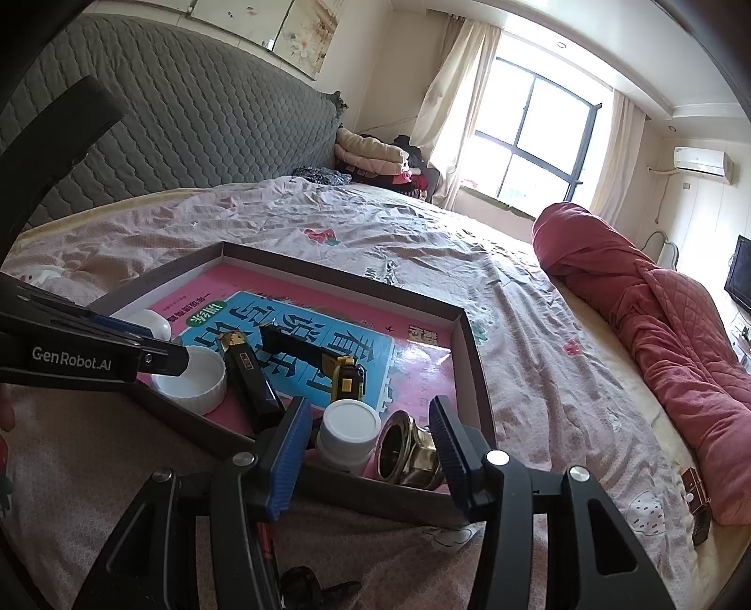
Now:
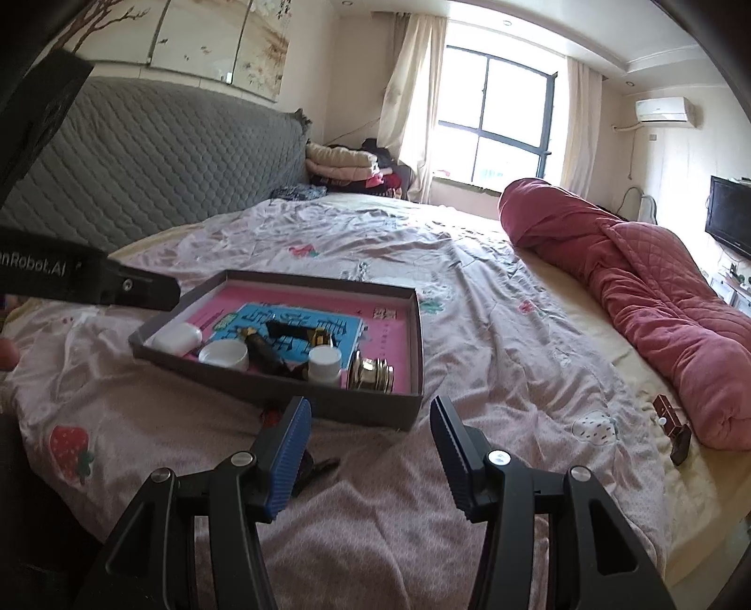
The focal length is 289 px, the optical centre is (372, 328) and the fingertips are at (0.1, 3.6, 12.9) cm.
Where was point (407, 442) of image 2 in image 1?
[463, 561]
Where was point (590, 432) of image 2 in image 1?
[644, 521]
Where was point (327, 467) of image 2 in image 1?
[342, 594]
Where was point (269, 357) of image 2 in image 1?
[257, 394]
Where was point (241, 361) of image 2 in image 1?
[216, 389]
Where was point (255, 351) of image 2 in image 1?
[238, 376]
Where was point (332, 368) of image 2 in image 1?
[359, 449]
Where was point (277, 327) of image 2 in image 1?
[275, 338]
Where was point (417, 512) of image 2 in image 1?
out of view
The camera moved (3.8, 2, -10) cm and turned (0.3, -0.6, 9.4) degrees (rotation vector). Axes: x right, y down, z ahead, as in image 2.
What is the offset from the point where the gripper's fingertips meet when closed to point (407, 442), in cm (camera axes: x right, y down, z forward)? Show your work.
Same point in image 1: (463, 561)
Lens distortion: too large to triangulate
Depth ≈ 20.1 cm
Right of the camera ≈ 2.6 cm
Down from the camera ≈ 8.5 cm
From the fingertips = (right, down, depth) − fingertips = (2.6, 8.5, 20.1) − (0.1, 3.6, 12.9) = (2.5, 4.9, 7.2) cm
Between the fingers? no
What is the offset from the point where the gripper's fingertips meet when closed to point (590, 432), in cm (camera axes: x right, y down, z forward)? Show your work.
Same point in image 1: (644, 521)
Lens distortion: too large to triangulate
Depth ≈ 21.2 cm
Right of the camera ≈ 21.6 cm
Down from the camera ≈ 10.4 cm
From the fingertips = (right, down, depth) − fingertips = (21.6, 10.4, 21.2) − (0.1, 3.6, 12.9) = (21.5, 6.8, 8.3) cm
Between the fingers? no
